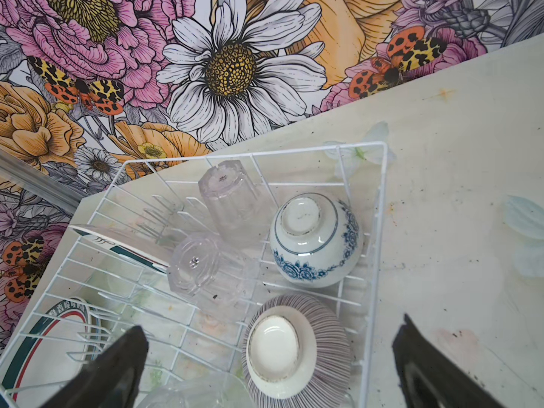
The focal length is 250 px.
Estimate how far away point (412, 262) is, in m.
0.285
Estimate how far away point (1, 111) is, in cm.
53.5
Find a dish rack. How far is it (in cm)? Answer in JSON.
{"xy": [154, 207], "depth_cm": 55.4}
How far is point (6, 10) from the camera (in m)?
0.387
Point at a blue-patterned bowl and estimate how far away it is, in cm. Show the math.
Pixel: (315, 237)
Edge pixels: (273, 256), (357, 222)
Apparent span = √((357 - 273)² + (256 - 222)²) = 91 px
Physical span ≈ 10.0 cm
Distance from the camera = focal length · physical span / apparent span = 250 · 10.0 / 91 = 27.5 cm
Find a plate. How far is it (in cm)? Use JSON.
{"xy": [40, 364], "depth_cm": 43.8}
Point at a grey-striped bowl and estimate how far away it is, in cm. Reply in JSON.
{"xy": [323, 393], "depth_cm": 21.0}
